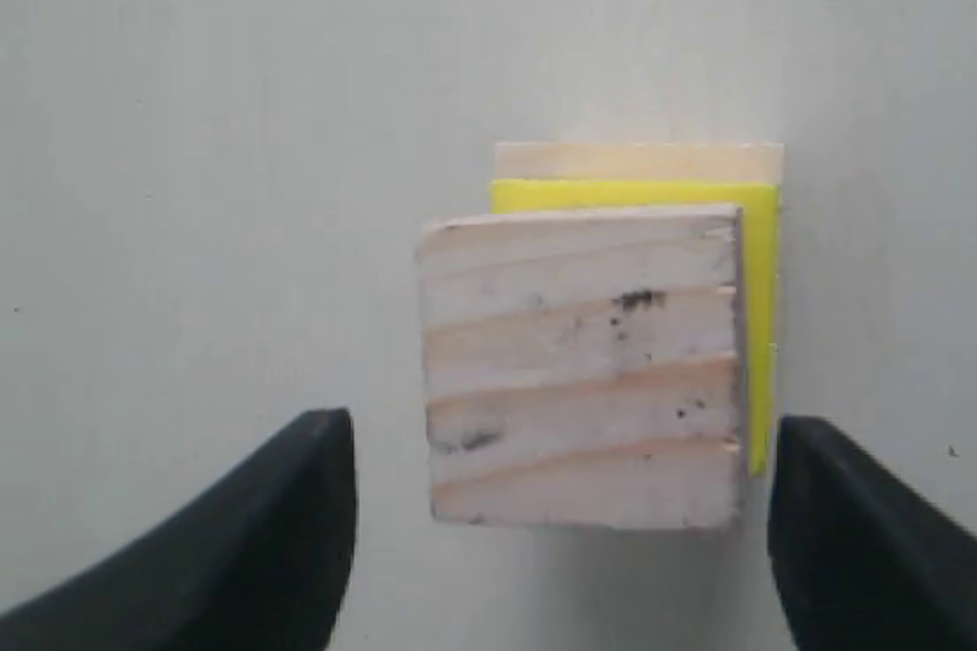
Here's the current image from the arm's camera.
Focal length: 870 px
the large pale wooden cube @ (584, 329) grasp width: 5.1 centimeters
